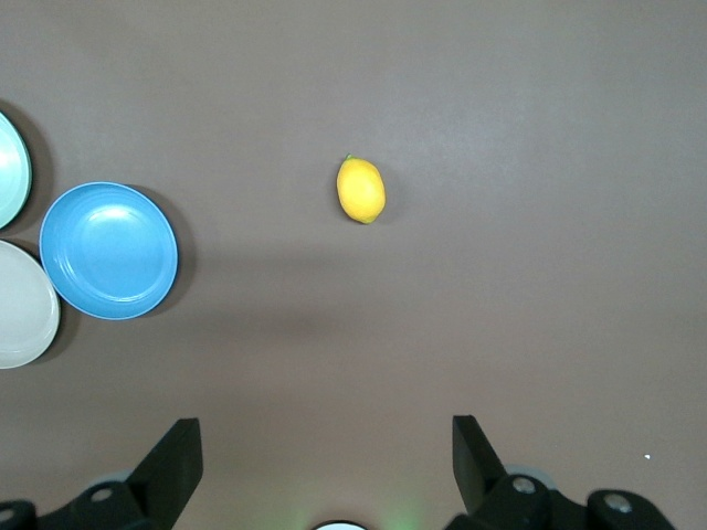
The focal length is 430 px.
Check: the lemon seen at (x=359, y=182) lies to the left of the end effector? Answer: Nope.
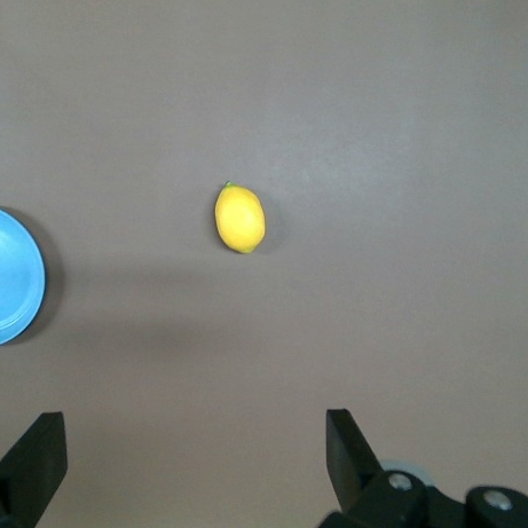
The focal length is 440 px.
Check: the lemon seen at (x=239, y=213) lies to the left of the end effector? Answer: Nope.
